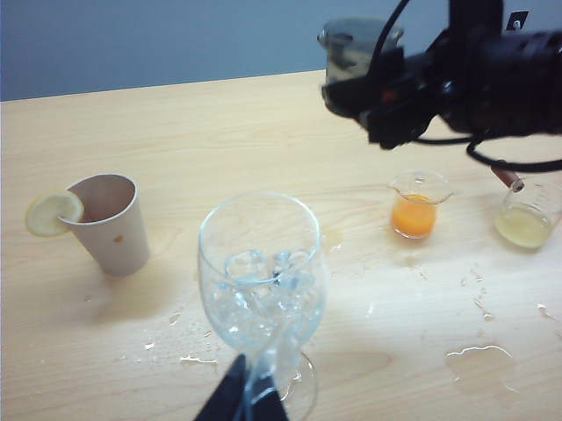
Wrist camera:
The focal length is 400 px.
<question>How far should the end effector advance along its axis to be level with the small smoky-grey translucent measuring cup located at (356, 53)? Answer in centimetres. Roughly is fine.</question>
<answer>25</answer>
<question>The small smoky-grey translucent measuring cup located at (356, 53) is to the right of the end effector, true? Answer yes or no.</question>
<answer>yes</answer>
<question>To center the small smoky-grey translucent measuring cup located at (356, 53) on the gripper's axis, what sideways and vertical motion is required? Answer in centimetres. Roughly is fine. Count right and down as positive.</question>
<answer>[6, -4]</answer>
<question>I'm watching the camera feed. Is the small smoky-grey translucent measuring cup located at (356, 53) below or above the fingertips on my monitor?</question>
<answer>above</answer>
